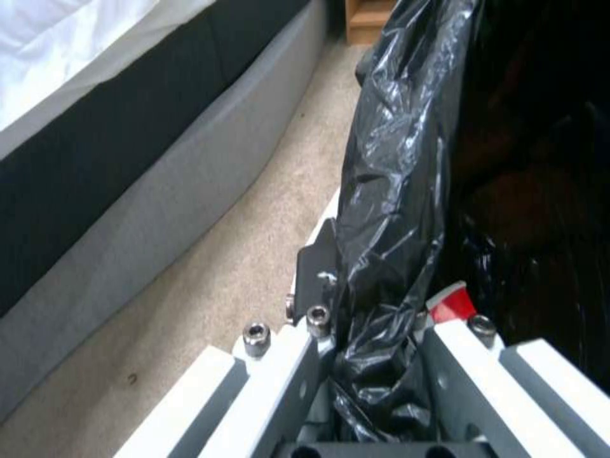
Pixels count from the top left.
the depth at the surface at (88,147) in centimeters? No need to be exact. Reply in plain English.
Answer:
The surface at (88,147) sits about 41 cm away.
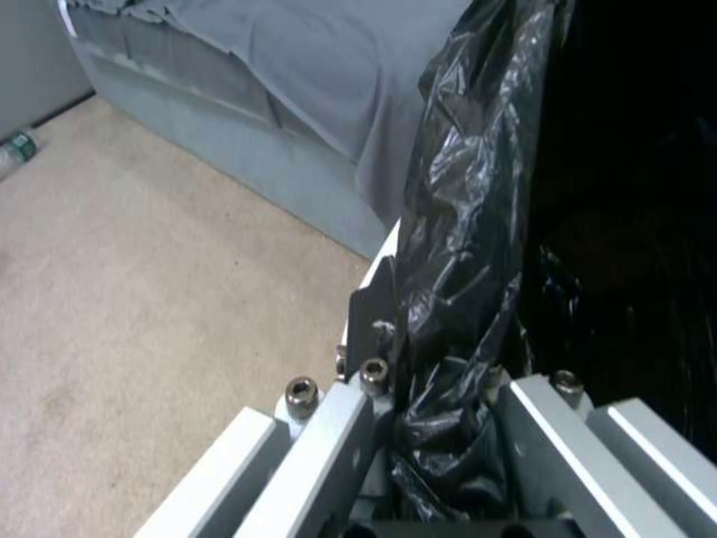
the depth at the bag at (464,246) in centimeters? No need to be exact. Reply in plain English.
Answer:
The bag at (464,246) sits about 9 cm away.
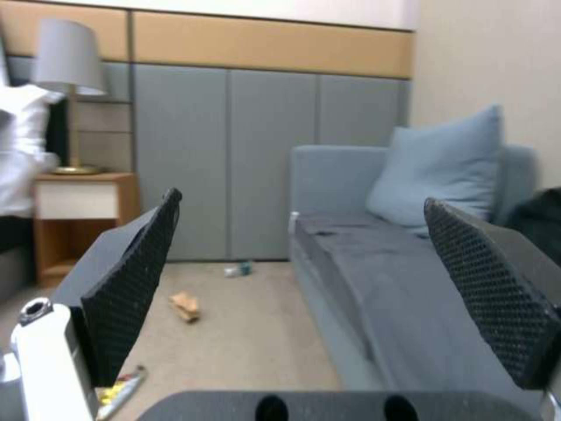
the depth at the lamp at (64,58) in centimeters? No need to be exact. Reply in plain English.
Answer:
The lamp at (64,58) sits about 131 cm away.
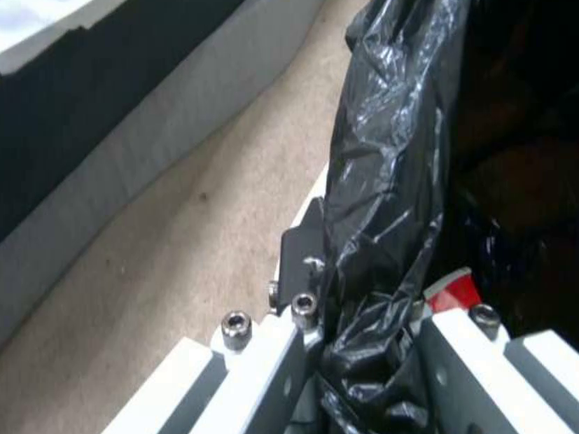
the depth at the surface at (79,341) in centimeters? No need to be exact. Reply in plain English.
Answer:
The surface at (79,341) sits about 54 cm away.
